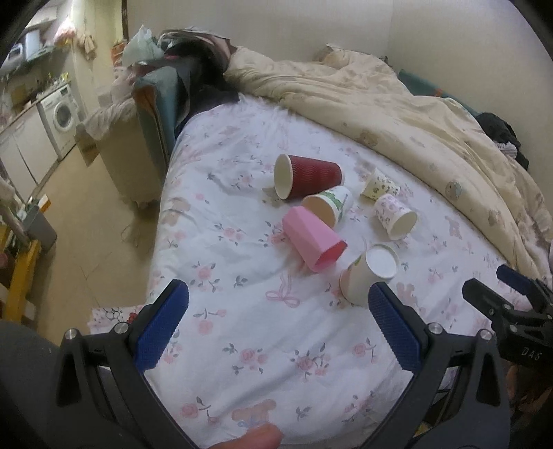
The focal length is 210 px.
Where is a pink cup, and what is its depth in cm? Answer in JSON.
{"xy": [319, 245], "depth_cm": 28.1}
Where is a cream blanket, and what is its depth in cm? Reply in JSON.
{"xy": [350, 92], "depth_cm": 73.9}
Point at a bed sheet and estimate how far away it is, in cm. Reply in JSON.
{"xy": [268, 342], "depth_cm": 23.5}
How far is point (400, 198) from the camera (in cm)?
43.9
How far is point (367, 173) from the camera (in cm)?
50.2
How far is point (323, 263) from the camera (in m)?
0.303
